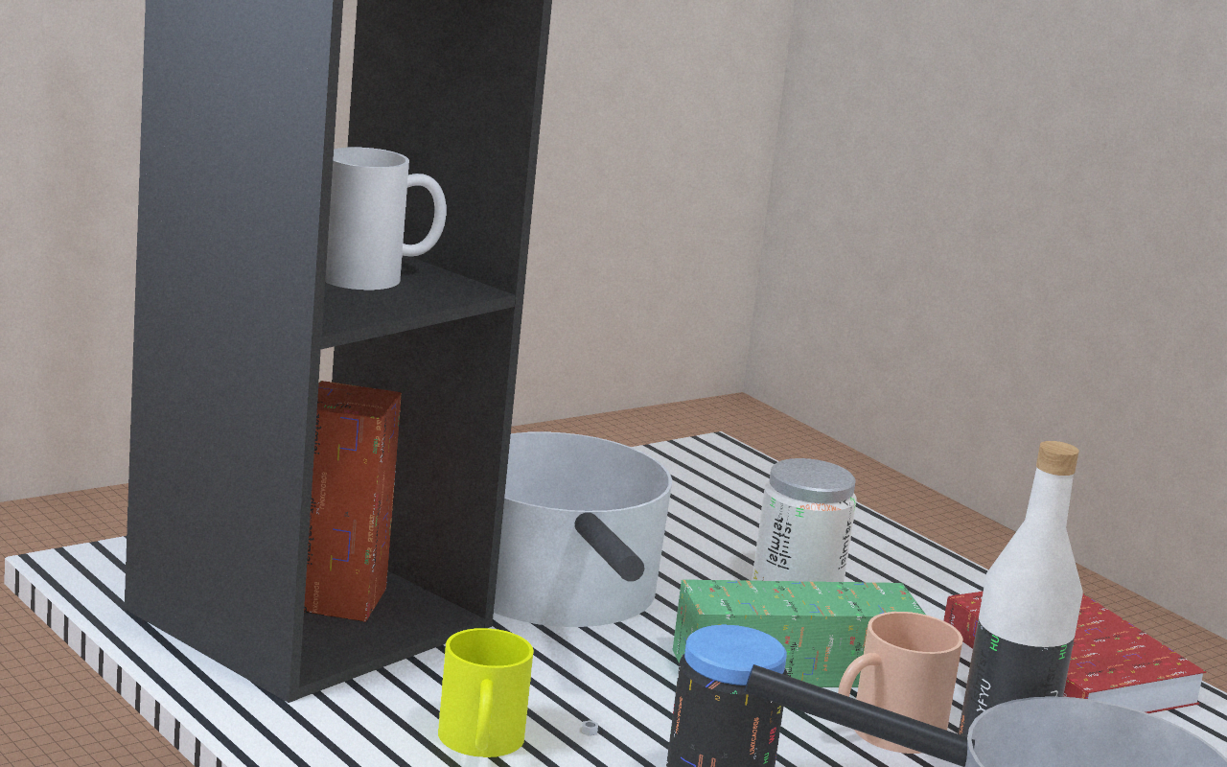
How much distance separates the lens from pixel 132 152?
4319 mm

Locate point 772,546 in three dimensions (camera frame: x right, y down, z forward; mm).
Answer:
(150, 153, 2033)

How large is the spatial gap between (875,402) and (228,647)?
3.48m

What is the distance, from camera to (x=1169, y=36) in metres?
4.34

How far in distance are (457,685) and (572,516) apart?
10.35 inches

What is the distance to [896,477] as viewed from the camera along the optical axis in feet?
16.66

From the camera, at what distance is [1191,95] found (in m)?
4.31

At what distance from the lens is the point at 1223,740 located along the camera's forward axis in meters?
1.89

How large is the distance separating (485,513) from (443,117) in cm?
35.0

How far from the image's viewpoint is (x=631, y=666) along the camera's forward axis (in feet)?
6.23

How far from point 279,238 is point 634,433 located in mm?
3522

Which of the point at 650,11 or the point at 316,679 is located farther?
the point at 650,11

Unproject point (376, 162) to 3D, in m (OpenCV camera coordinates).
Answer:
(-0.202, -0.189, 1.838)

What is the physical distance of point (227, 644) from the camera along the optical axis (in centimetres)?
181.1

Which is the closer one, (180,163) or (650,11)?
(180,163)

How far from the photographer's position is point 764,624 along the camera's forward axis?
6.127ft

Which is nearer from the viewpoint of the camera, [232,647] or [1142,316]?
[232,647]

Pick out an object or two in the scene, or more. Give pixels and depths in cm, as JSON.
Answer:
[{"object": "mug", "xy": [374, 218], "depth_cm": 178.7}]
